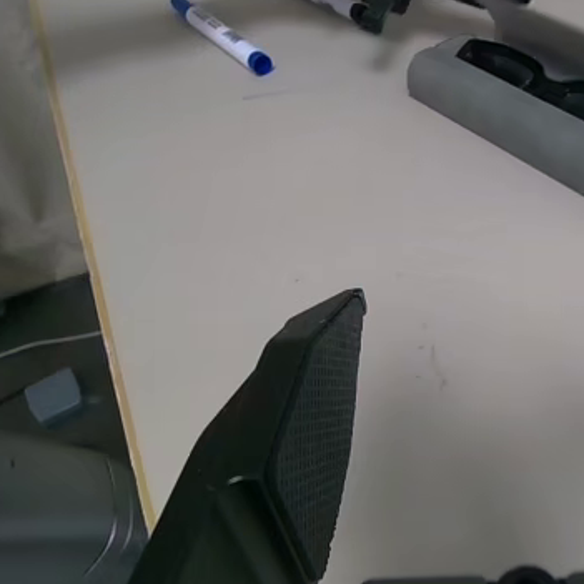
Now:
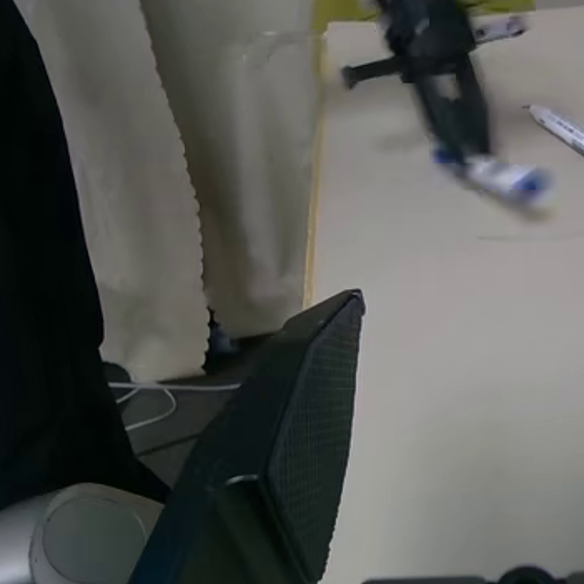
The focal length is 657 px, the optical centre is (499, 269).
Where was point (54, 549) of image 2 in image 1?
out of view
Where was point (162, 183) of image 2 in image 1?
out of view
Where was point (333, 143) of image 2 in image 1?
[58, 32]
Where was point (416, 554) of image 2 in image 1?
[236, 359]
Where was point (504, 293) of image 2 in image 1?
[276, 143]
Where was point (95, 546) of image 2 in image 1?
out of view
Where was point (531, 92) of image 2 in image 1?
out of view
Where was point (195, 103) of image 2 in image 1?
out of view
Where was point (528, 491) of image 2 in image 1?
[326, 290]
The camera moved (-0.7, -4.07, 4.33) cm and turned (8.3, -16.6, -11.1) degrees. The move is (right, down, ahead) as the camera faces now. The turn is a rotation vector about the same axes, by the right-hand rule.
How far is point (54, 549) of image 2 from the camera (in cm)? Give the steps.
Same point in image 1: out of view, so can't triangulate
Depth by eye ≈ 34.8 cm
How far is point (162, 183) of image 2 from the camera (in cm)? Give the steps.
Same point in image 1: out of view, so can't triangulate
Depth by eye ≈ 123.2 cm
